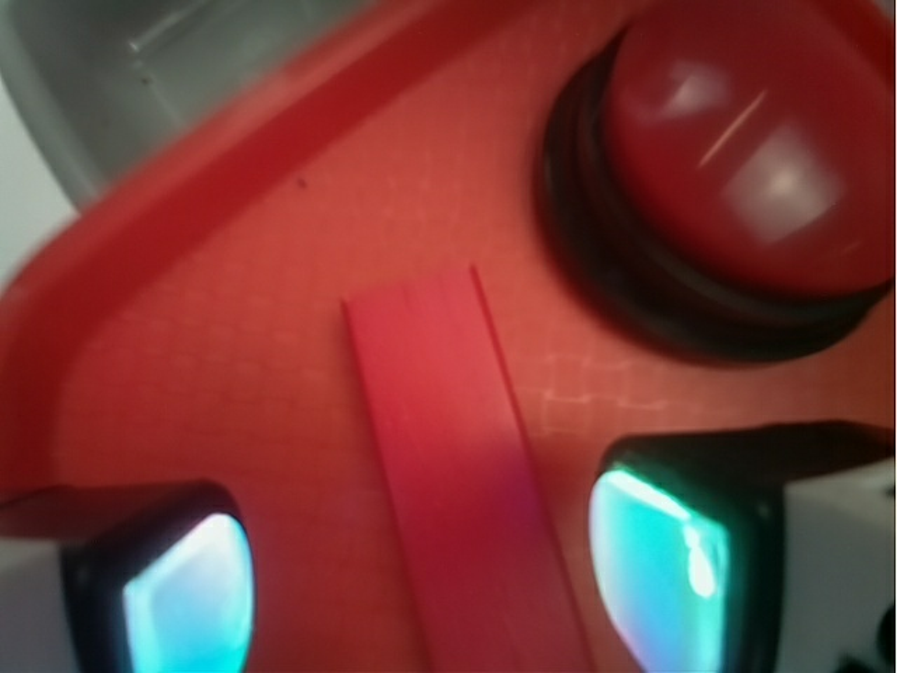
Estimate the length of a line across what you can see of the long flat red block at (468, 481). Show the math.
Actual size ≈ 2.7 cm
Edge pixels: (393, 502), (529, 465)
Apparent size = √((529 − 393)² + (502 − 465)²) = 141 px
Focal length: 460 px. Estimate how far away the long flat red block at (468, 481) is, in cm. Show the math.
Depth = focal length × actual size ÷ apparent size = 460 × 2.7 ÷ 141 = 8.8 cm
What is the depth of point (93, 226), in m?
0.10
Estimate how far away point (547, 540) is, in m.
0.09
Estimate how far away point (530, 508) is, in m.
0.09
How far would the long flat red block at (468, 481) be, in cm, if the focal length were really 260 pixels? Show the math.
Depth = focal length × actual size ÷ apparent size = 260 × 2.7 ÷ 141 = 5.0 cm
